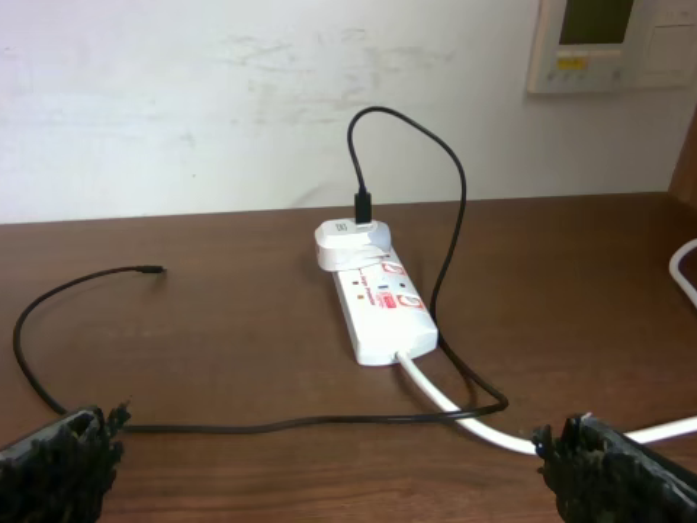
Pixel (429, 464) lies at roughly 290 mm from the camera.
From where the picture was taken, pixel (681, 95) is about 610 mm away.
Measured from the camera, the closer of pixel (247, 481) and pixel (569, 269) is pixel (247, 481).
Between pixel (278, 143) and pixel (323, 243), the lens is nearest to pixel (323, 243).
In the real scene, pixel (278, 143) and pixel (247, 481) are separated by 415 mm, point to point.
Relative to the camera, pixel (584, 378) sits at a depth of 355 mm.
